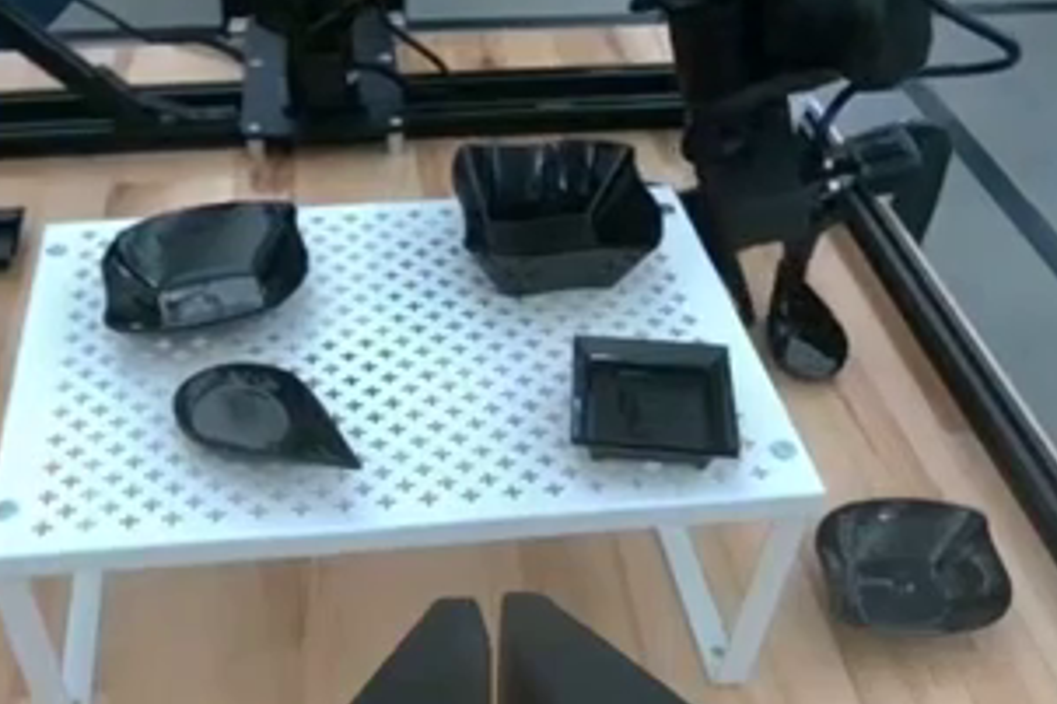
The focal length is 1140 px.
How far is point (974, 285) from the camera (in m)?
2.149
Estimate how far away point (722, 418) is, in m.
0.436
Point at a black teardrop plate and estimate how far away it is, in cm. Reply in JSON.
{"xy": [250, 411], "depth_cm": 43.9}
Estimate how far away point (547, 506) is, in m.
0.424
